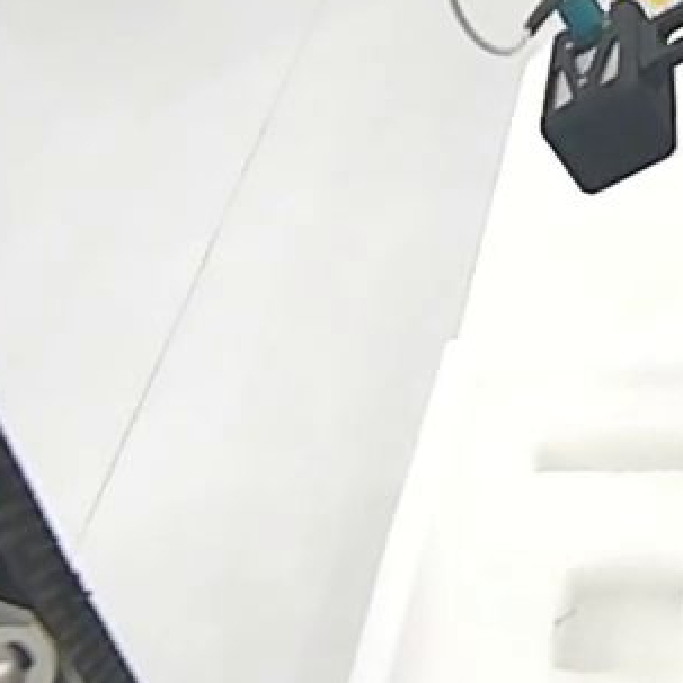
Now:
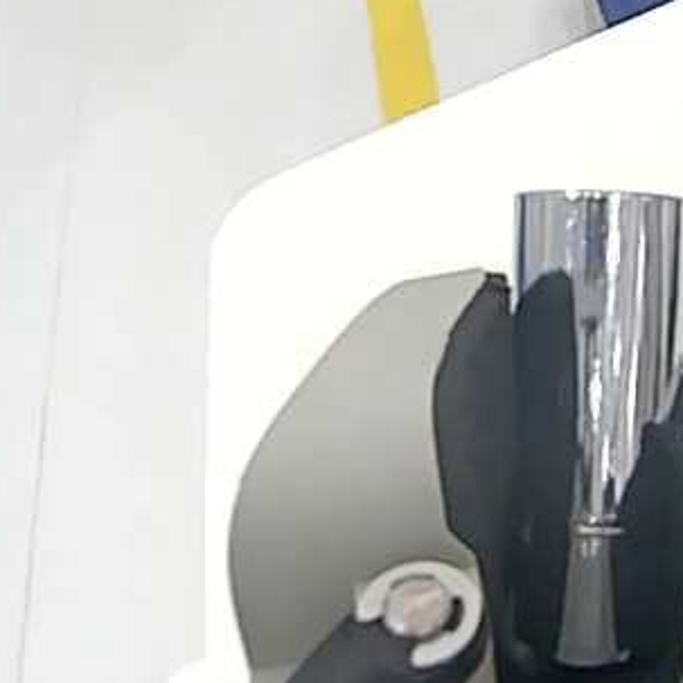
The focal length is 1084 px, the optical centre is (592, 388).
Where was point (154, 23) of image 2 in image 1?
out of view
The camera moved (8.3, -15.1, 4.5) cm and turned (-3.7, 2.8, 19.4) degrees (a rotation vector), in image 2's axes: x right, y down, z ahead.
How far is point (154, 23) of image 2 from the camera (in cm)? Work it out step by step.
In image 1: out of view, so can't triangulate
Estimated depth ≈ 209.4 cm
